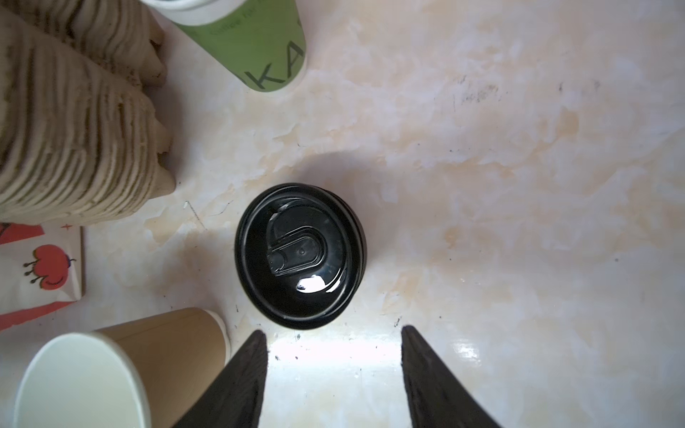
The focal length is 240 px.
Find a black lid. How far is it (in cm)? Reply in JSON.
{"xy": [300, 243], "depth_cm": 18.4}
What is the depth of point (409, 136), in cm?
19.8
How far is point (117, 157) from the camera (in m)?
0.161
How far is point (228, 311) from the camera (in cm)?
21.5
